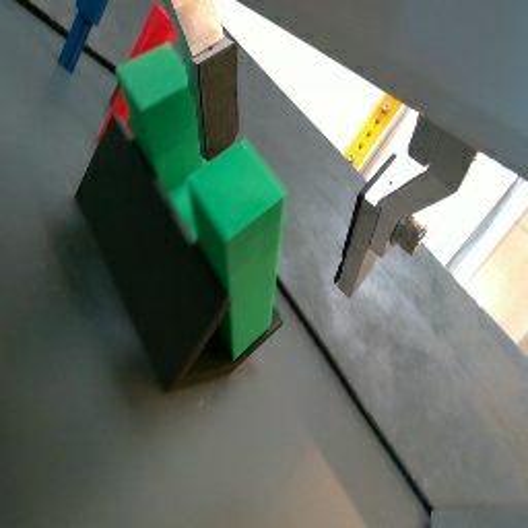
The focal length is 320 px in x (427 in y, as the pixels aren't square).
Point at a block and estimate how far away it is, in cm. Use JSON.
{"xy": [240, 201], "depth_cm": 13.0}
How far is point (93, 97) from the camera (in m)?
0.339
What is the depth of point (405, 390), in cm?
34.2
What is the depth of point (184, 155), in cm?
18.3
